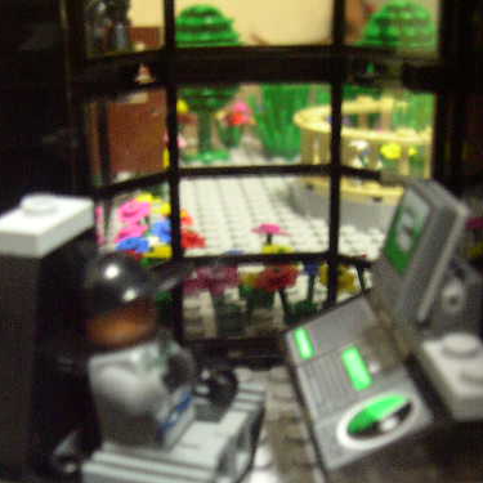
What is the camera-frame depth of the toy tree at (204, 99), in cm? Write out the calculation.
Edge pixels: (208, 5), (208, 163)
True size parallel to the image plane ≈ 6.3 cm
Apparent size = 163 - 5 = 158 px
Focal length ≈ 900 px
Depth = focal length × true size / apparent size = 900 × 6.3 / 158 = 35.9 cm
